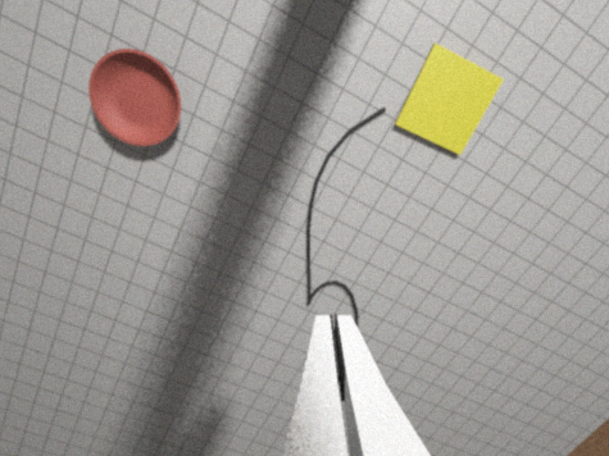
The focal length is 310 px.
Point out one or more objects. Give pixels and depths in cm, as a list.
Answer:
- bowl [135,96]: 32.2 cm
- tile [448,99]: 32.8 cm

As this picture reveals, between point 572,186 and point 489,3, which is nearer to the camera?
point 489,3

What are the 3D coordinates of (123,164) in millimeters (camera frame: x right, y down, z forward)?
(-203, -71, 348)

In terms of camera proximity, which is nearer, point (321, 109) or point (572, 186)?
point (321, 109)

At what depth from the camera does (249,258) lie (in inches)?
15.34

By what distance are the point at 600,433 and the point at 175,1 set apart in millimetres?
2454

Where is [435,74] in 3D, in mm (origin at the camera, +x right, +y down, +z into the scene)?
(136, -159, 320)

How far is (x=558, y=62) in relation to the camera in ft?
1.06

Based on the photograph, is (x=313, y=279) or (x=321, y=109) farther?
(x=313, y=279)

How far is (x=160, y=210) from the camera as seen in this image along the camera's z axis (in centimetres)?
36.7

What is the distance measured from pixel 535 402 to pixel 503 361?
109 millimetres

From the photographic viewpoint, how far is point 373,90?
0.33 m

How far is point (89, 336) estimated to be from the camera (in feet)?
1.39

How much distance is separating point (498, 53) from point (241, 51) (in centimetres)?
26.5

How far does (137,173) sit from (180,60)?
0.13 metres

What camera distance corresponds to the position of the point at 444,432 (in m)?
0.50

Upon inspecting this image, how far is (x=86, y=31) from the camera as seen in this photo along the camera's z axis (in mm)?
305

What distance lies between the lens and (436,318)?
0.43 m
